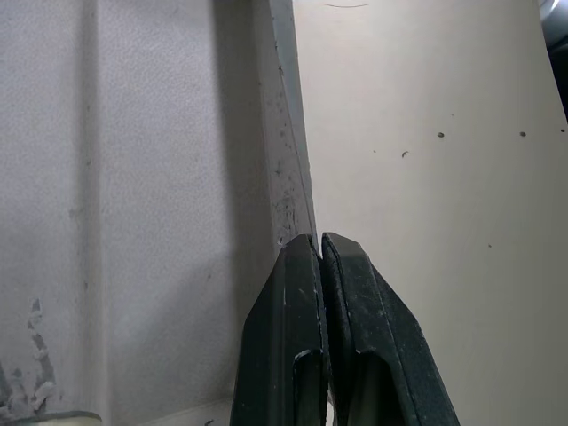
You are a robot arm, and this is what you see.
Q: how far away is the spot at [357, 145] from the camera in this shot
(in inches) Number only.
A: 5.1
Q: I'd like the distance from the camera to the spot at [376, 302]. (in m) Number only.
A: 0.067
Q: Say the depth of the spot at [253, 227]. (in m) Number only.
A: 0.116
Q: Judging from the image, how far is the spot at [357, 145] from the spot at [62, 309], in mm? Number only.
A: 110
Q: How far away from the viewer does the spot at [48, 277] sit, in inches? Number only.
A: 4.1
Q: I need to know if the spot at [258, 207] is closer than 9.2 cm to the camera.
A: No.
